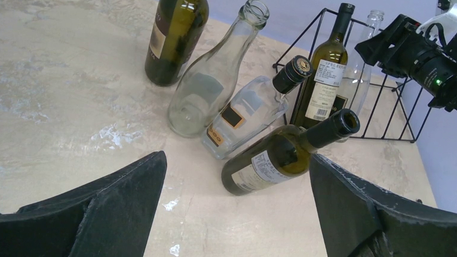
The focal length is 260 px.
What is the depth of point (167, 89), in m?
0.52
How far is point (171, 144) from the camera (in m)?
0.48
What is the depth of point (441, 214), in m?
0.07
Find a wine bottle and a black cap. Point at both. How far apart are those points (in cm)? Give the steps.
Wine bottle: pixel (182, 8), depth ≈ 36.2 cm
Black cap: pixel (296, 71), depth ≈ 30.0 cm
Offset in the image plane ≈ 17.9 cm
Depth offset = 36.2 − 30.0 = 6.2 cm
Straight-line distance = √(offset in the image plane² + depth offset²) = √(17.9² + 6.2²) = 18.9 cm
